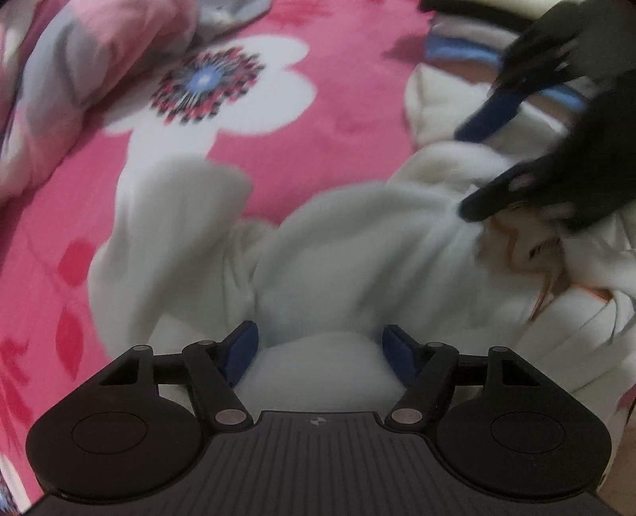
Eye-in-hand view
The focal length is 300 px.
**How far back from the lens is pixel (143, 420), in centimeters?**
Depth: 5.3 cm.

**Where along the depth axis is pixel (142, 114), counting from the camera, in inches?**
9.5 in or so.

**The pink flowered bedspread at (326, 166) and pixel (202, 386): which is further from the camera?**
the pink flowered bedspread at (326, 166)

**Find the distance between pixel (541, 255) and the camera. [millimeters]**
142 mm or so.

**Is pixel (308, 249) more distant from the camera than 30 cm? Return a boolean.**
False

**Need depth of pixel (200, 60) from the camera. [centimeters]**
Somewhere near 26.2 cm.

